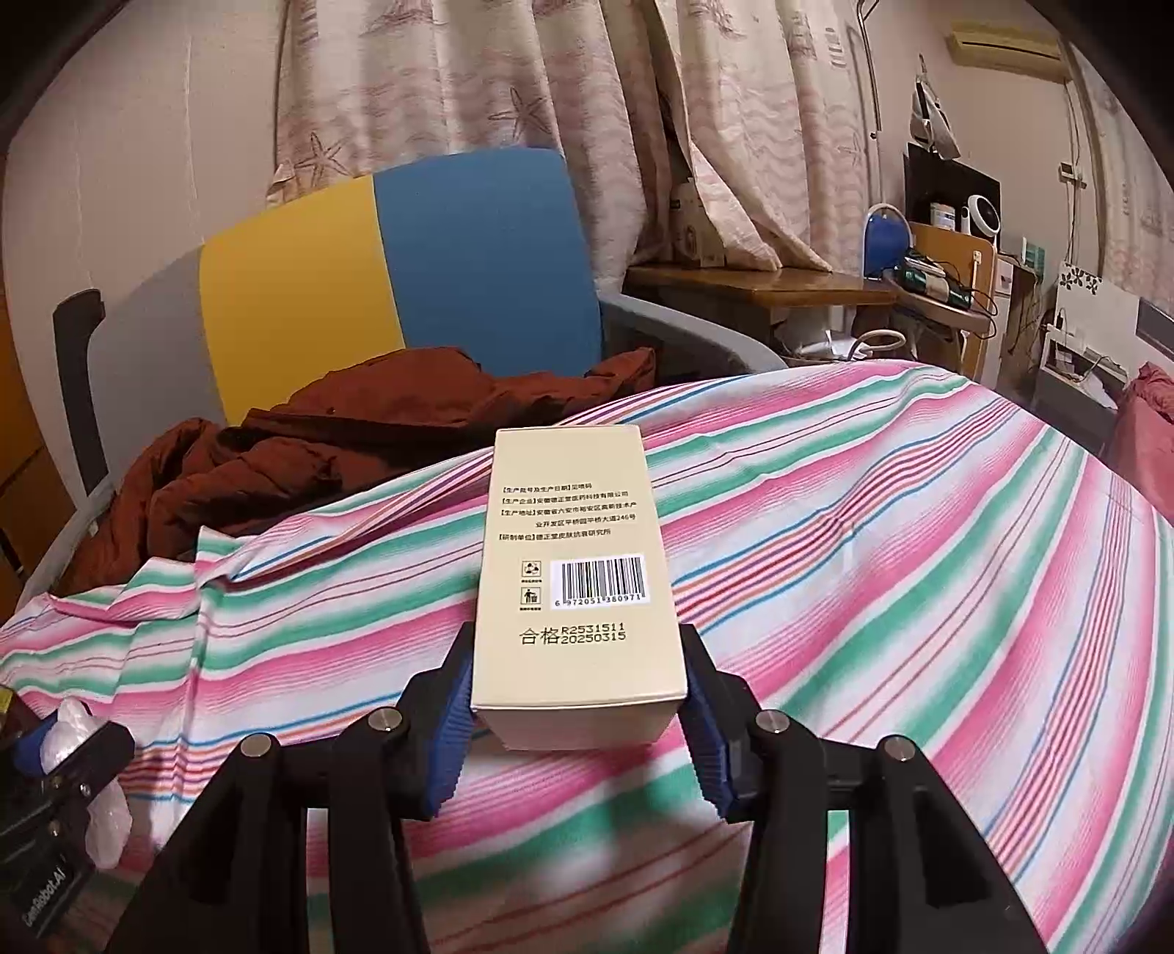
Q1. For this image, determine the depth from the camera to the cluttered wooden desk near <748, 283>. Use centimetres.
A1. Somewhere near 73.0 cm.

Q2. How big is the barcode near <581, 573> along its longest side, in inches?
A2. About 1.0 in, I think.

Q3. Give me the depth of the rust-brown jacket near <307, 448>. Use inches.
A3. Maybe 14.5 in.

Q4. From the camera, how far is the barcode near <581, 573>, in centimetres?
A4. Its depth is about 11.7 cm.

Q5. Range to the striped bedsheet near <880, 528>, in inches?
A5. The striped bedsheet near <880, 528> sits about 8.2 in away.

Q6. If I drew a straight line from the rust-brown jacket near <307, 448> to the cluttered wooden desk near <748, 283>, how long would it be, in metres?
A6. My estimate is 0.779 m.

